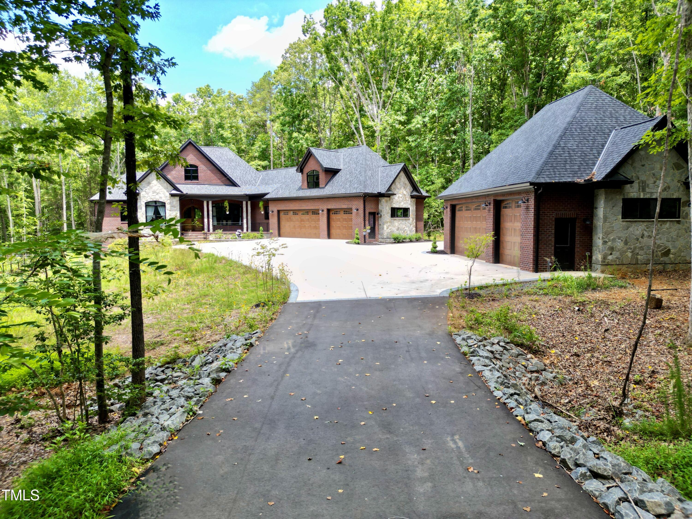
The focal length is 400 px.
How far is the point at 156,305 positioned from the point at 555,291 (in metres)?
10.9

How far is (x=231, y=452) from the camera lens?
4.06 metres

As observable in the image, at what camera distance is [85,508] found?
3125mm

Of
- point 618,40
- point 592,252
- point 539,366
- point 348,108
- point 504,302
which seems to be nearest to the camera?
point 539,366

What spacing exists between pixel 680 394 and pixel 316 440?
385 centimetres

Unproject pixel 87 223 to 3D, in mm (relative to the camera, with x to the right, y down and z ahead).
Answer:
(-25634, -3561, 39844)

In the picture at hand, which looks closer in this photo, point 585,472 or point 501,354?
point 585,472

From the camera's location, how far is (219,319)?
9.42 meters

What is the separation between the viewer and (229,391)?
555 centimetres

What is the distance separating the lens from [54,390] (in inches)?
243

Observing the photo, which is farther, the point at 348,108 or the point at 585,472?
the point at 348,108

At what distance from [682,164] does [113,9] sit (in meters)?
17.5

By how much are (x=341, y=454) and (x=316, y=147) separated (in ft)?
122

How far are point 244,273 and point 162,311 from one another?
14.1ft

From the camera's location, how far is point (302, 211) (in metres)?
32.3

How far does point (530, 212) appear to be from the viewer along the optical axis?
1462cm

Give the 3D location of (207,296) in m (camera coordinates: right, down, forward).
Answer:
(-4.08, 1.08, 11.81)

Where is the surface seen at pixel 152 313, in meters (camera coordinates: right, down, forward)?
(-5.07, 1.43, 10.53)

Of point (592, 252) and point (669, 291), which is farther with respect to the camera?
point (592, 252)

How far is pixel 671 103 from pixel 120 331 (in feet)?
42.1

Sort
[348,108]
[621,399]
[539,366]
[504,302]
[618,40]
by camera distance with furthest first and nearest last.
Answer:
[348,108]
[618,40]
[504,302]
[539,366]
[621,399]

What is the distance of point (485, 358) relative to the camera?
6379mm

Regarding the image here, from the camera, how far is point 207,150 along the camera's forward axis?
3788 centimetres
